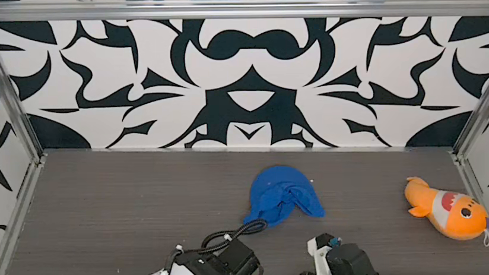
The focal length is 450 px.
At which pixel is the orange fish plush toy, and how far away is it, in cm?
(459, 215), 99.8 cm
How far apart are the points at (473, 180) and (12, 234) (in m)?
1.234
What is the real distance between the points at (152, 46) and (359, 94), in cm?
53.5
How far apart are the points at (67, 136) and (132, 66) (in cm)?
30.4
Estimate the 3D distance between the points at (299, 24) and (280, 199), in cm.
40.1
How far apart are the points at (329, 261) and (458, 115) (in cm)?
72.4
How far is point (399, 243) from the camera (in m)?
1.052
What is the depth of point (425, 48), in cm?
105.7
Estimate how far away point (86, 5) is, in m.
0.965
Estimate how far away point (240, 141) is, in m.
1.257
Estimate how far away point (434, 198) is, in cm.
104.9
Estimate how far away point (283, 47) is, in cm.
105.7
